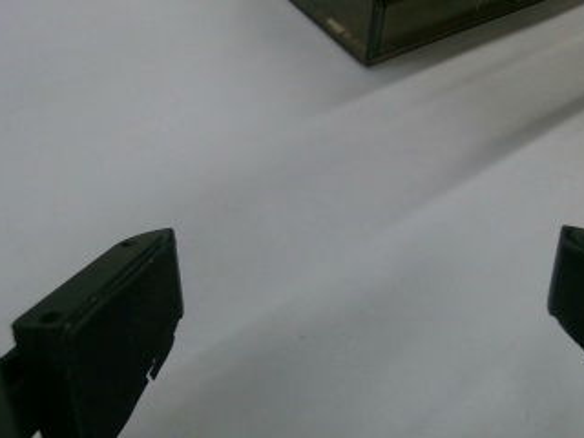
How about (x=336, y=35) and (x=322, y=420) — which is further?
(x=336, y=35)

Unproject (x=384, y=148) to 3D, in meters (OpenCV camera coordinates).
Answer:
(0.043, -0.032, 0.179)

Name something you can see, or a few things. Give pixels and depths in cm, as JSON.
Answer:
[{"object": "smoked box", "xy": [420, 22], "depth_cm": 20.6}]

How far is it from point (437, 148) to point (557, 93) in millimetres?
85

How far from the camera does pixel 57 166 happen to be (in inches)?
6.92

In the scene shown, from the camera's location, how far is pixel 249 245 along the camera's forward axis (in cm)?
15.3

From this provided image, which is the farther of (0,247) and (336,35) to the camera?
(336,35)

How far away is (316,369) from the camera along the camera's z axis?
12.6 centimetres

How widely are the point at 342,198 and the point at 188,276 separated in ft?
0.22

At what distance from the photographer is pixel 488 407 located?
0.12 metres

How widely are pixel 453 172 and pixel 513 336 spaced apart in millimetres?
74

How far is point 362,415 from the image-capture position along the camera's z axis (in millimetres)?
118

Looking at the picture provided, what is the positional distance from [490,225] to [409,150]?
4.9 centimetres

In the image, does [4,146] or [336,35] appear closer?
[4,146]

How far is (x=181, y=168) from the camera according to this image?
6.85 inches

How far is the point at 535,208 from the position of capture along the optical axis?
15.9 centimetres

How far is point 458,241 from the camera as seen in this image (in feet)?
0.49

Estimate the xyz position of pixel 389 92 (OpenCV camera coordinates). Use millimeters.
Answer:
(51, -66, 202)
